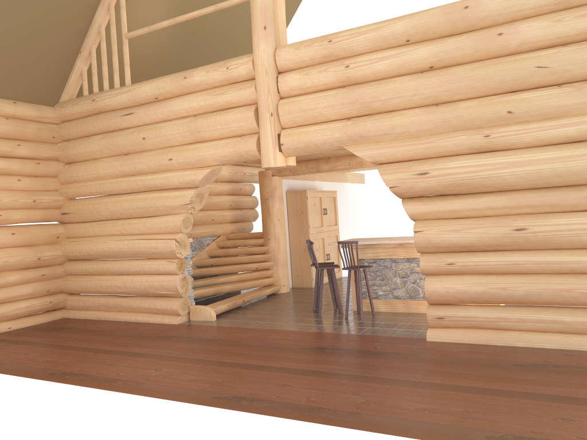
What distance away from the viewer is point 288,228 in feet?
41.8

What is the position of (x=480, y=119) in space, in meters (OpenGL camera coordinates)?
(2.40, 1.29, -6.53)

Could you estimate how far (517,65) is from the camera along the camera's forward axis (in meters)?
6.27

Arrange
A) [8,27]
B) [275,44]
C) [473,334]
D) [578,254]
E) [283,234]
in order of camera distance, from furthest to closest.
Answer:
[283,234] > [8,27] > [275,44] > [473,334] > [578,254]

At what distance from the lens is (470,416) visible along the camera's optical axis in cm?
436

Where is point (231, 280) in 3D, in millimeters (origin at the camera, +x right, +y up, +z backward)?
(-1352, -1327, -11152)

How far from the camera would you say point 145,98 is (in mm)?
9414

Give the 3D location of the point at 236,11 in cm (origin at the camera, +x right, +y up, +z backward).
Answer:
(-144, 526, -1281)

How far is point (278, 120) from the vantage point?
26.3 ft

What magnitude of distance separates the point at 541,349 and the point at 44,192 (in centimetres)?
934

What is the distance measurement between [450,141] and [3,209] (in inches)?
322

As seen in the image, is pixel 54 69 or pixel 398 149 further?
pixel 54 69

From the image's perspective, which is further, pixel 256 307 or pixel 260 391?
pixel 256 307

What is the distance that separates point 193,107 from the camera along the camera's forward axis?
29.1 ft

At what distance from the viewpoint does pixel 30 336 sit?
8.95 m

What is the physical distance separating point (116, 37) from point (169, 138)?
2.60m

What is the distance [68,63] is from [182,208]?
13.2 ft

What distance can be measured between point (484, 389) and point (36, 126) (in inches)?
369

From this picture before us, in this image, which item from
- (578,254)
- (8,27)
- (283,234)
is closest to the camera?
(578,254)

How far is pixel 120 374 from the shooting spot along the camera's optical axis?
625 centimetres

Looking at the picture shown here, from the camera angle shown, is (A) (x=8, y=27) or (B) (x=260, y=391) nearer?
(B) (x=260, y=391)

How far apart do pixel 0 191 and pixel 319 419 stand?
7957mm

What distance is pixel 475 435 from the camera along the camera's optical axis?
399cm
